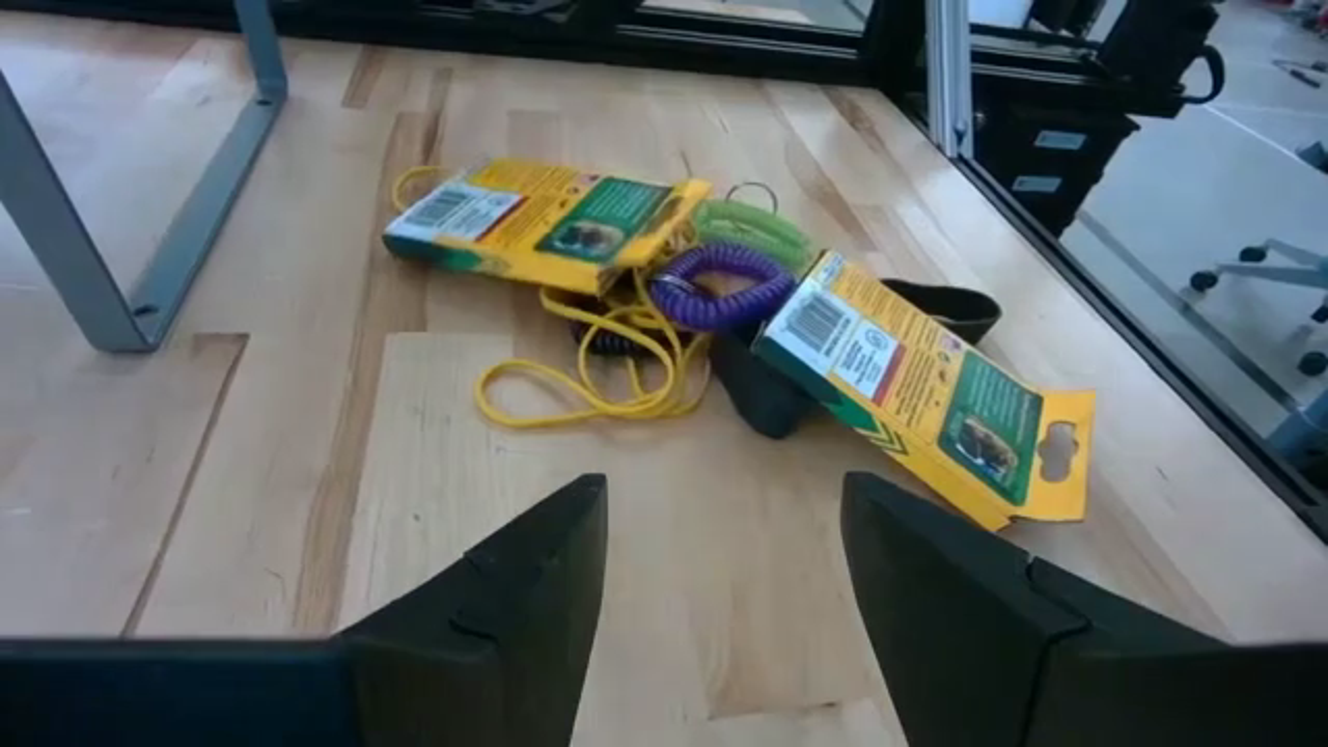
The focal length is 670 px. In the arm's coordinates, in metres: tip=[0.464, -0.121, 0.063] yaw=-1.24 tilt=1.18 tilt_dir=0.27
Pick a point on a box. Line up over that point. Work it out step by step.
Box: pixel (984, 434)
Spot straight below the gripper: (661, 691)
Offset right in the picture ≈ 0.104 m
Offset up in the picture ≈ 0.084 m
Picture right, in the arm's axes = (cos(yaw), sin(yaw)) = (cos(-1.24), sin(-1.24)) = (0.325, -0.946)
Picture up, in the arm's axes = (-sin(yaw), cos(yaw)) = (0.946, 0.325)
Move = offset right × picture right + offset up × picture up = 0.104 × (0.325, -0.946) + 0.084 × (0.946, 0.325) = (0.113, -0.071) m
Goal = tip + move = (0.464, -0.121) + (0.113, -0.071) = (0.577, -0.192) m
Distance to move = √(0.113² + (-0.071)²) = 0.133 m
Lined up before the move (within 0.02 m)? 0.133 ≥ 0.02, so no
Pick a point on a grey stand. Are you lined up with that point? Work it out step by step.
Grey stand: pixel (121, 322)
Spot straight below the gripper: (661, 691)
Offset right in the picture ≈ -0.168 m
Offset up in the picture ≈ 0.089 m
Picture right, in the arm's axes = (cos(yaw), sin(yaw)) = (cos(-1.24), sin(-1.24)) = (0.325, -0.946)
Picture up, in the arm's axes = (-sin(yaw), cos(yaw)) = (0.946, 0.325)
Move = offset right × picture right + offset up × picture up = -0.168 × (0.325, -0.946) + 0.089 × (0.946, 0.325) = (0.030, 0.188) m
Goal = tip + move = (0.464, -0.121) + (0.030, 0.188) = (0.494, 0.067) m
Distance to move = √(0.030² + 0.188²) = 0.190 m
Lined up (within 0.02 m)? 0.190 ≥ 0.02, so no
